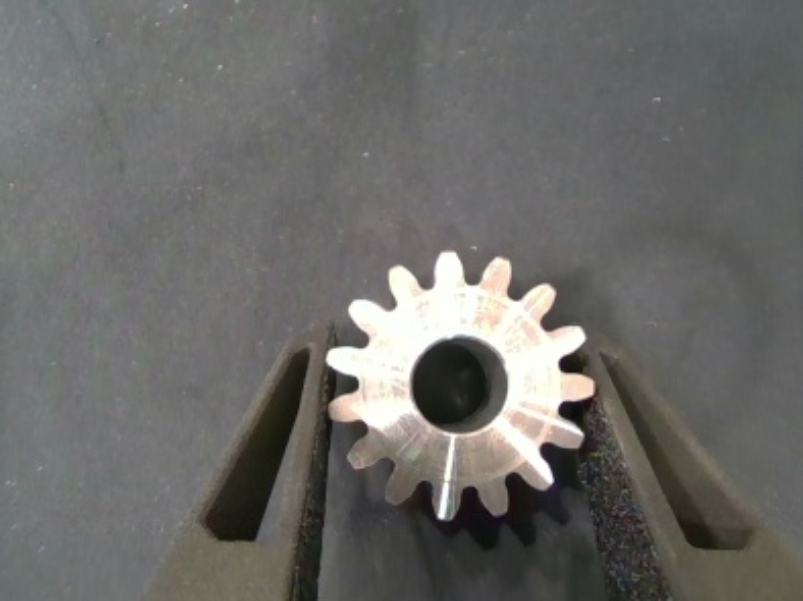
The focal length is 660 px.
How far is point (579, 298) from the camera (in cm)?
13.2
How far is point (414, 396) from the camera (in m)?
0.12
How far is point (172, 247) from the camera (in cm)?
13.6
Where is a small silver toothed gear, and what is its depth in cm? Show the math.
Position in the image: (459, 339)
Opposite edges: (338, 398), (573, 373)
Span in pixels = sqrt((573 - 338)^2 + (398 - 373)^2) = 236 px
Real span: about 3.9 cm
Distance from the camera = focal length * real span / span in pixels = 660 * 3.9 / 236 = 10.9 cm
